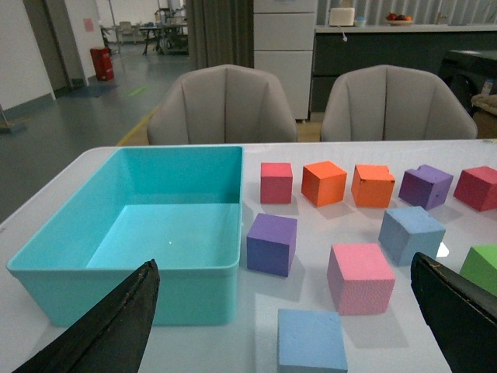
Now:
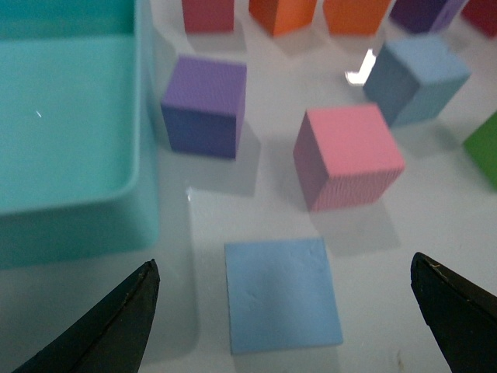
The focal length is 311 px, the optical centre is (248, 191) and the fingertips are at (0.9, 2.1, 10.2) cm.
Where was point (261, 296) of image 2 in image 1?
[298, 338]
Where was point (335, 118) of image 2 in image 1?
[350, 249]
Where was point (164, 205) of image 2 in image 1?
[239, 302]
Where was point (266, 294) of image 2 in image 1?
[301, 337]
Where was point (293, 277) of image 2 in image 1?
[318, 330]
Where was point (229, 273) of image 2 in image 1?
[280, 325]
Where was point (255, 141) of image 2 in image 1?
[301, 268]
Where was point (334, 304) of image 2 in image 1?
[343, 348]
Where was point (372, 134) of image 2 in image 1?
[373, 259]
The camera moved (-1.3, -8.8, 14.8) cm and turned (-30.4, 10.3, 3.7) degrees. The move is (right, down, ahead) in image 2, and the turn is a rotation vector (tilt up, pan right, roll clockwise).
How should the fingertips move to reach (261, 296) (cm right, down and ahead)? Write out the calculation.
Match in image 1: (298, 338)
Lens distortion: small
Corrected for the turn = (298, 338) rotated by (30.4, -10.3, -3.7) degrees = (242, 161)
Disparity in y = 161 - 296 = -135 px
Pixels from centre = 161 - 191 = -30 px
Depth = (focal length · move down - pixels from centre · move ahead) / disparity = (311 · (-8.8) - (-30) · 14.8) / (-135) = (-2736.8 - (-444)) / (-135) = -2292.8 / (-135) = 17.0 cm
Right of the camera = (x - centre x) · depth / focal length = (261 - 248) · 17.0 / 311 = 0.7 cm
Down from the camera = (y - centre y) · depth / focal length = (296 - 191) · 17.0 / 311 = 5.7 cm
From the fingertips = (right, down, depth) - fingertips = (0.7, 5.7, 17.0) - (0.9, 2.1, 10.2) = (-0.2, 3.6, 6.8) cm
Is that point where the fingertips would close? no
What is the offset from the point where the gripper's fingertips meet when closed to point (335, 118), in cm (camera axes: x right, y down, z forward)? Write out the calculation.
Match in image 1: (350, 249)
Lens distortion: small
Corrected for the turn = (350, 249) rotated by (30.4, -10.3, -3.7) degrees = (291, 74)
Disparity in x = 291 - 335 = -44 px
Pixels from centre = 291 - 248 = 43 px
Depth = (focal length · move right - pixels from centre · move ahead) / disparity = (311 · (-1.3) - 43 · 14.8) / (-44) = (-404.3 - 636.4) / (-44) = -1040.7 / (-44) = 23.7 cm
Right of the camera = (x - centre x) · depth / focal length = (335 - 248) · 23.7 / 311 = 6.6 cm
Down from the camera = (y - centre y) · depth / focal length = (118 - 191) · 23.7 / 311 = -5.6 cm
From the fingertips = (right, down, depth) - fingertips = (6.6, -5.6, 23.7) - (0.9, 2.1, 10.2) = (5.7, -7.7, 13.5) cm
Is that point where the fingertips would close? no
